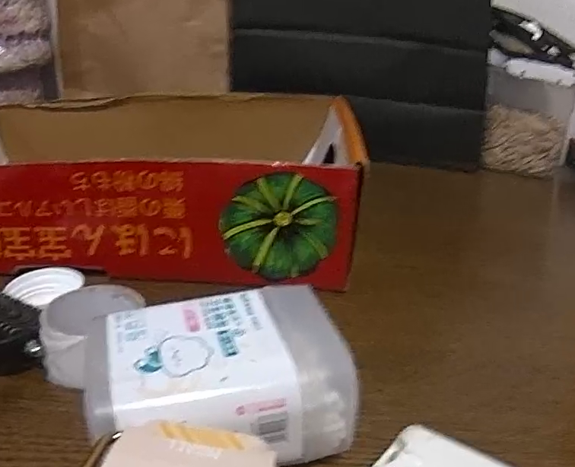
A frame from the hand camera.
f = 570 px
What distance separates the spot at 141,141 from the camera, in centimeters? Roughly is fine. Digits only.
50
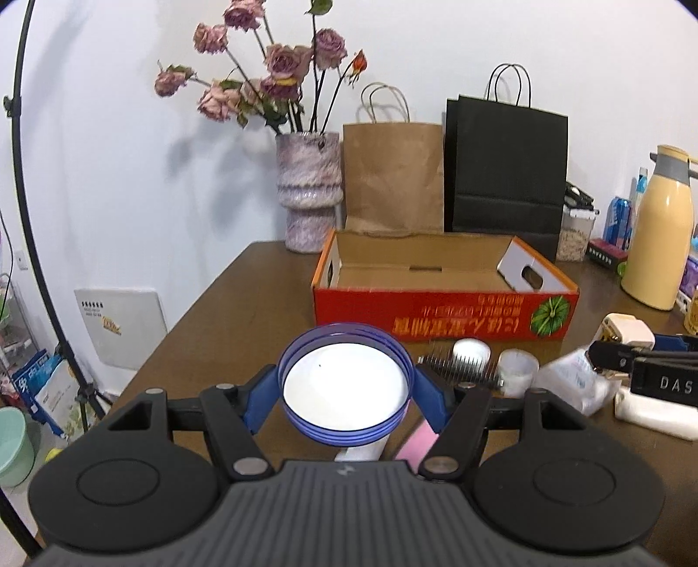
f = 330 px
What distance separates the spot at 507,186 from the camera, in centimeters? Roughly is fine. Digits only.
56
